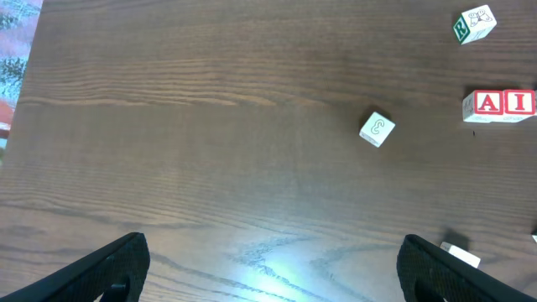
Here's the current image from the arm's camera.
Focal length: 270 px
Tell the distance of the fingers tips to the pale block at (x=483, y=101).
Around 34.4 centimetres, I'd say.

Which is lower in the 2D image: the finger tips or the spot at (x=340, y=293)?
In the 2D image, the spot at (x=340, y=293) appears lower than the finger tips.

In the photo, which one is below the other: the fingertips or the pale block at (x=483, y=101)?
The fingertips appear below the pale block at (x=483, y=101) in the photo.

